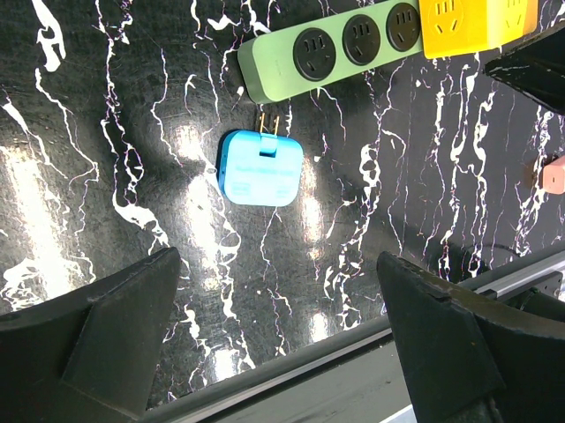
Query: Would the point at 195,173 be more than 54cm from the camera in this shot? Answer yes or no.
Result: No.
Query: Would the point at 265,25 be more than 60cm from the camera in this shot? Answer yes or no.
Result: No.
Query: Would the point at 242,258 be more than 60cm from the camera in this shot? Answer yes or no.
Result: No.
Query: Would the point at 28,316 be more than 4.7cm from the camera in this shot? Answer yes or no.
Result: Yes.
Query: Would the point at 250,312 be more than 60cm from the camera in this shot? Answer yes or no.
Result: No.
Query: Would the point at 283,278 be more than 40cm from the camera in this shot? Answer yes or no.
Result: No.
